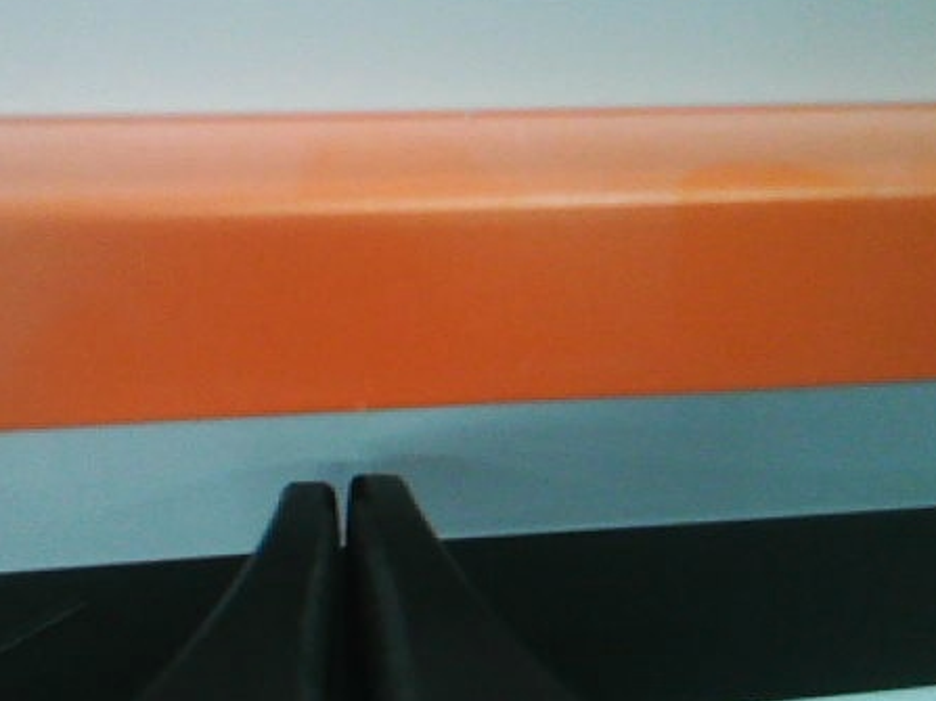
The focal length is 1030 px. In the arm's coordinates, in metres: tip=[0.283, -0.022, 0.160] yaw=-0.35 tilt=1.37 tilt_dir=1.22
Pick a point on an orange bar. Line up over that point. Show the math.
Orange bar: at (365, 264)
Going straight down, the gripper lands at: (347, 555)
Error right in the image ~ -0.001 m
Error up in the image ~ -0.001 m
Image right, in the arm's axes = (cos(yaw), sin(yaw)) = (cos(-0.35), sin(-0.35)) = (0.939, -0.343)
Image up, in the arm's axes = (-sin(yaw), cos(yaw)) = (0.343, 0.939)
Move = error right * image right + error up * image up = -0.001 * (0.939, -0.343) + (-0.001) * (0.343, 0.939) = (-0.001, -0.001) m
New position = tip + move = (0.283, -0.022) + (-0.001, -0.001) = (0.282, -0.023) m
Distance to move = sqrt((-0.001)**2 + (-0.001)**2) = 0.001 m
Already lined up (within 0.02 m)? 0.001 < 0.02, so yes
